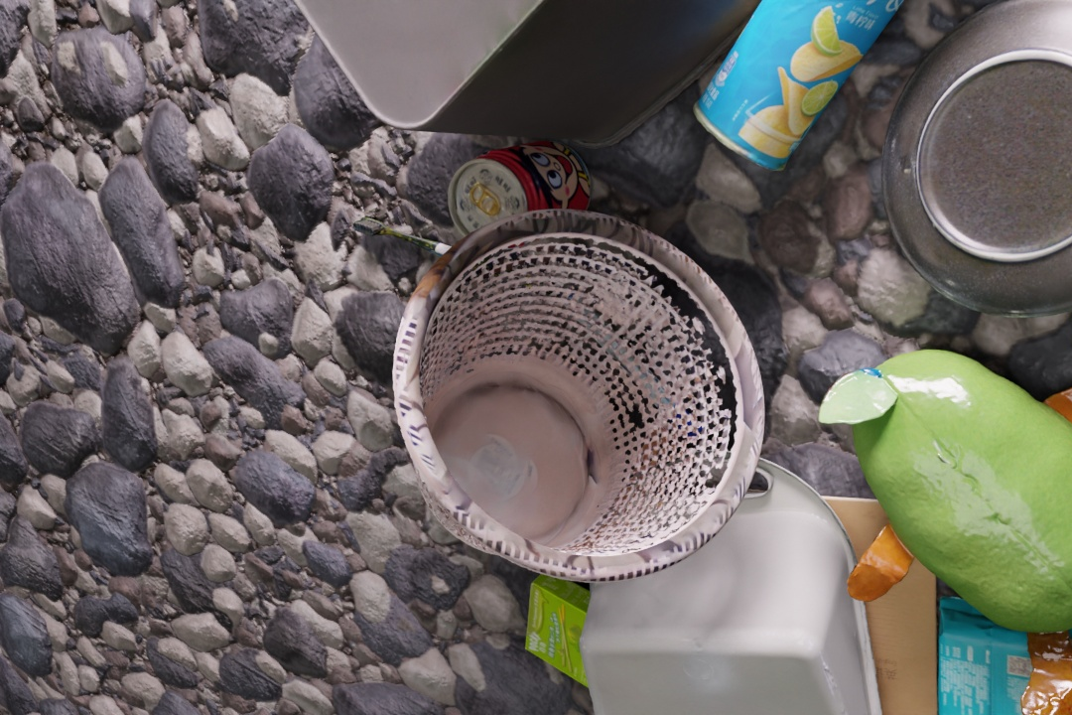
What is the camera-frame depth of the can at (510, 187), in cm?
63.1
